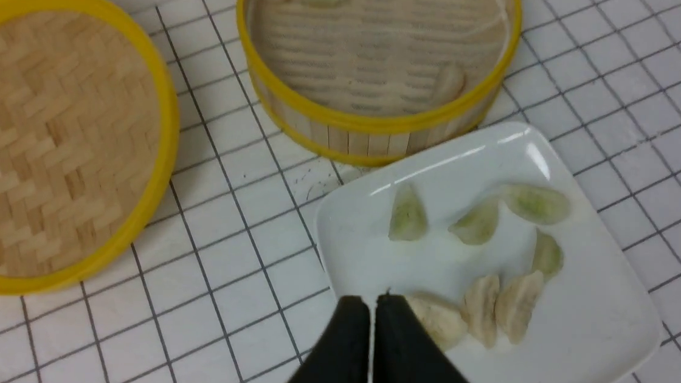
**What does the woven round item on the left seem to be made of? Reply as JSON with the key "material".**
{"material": "bamboo"}

**Estimate how far from the lens pixel (68, 363) is. Answer in millimetres. Digits only.**
444

**What's the range from the camera to pixel (640, 331)? Answer in millimetres. Digits only.**
435

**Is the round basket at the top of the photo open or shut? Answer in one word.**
Open

**What distance is the plate at (594, 314) from the camera at? Answer in millimetres. Digits only.**
448

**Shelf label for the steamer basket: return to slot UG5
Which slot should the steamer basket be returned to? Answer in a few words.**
Slot UG5

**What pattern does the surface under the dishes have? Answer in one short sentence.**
It has a white grid pattern with dark lines, like square tiles.

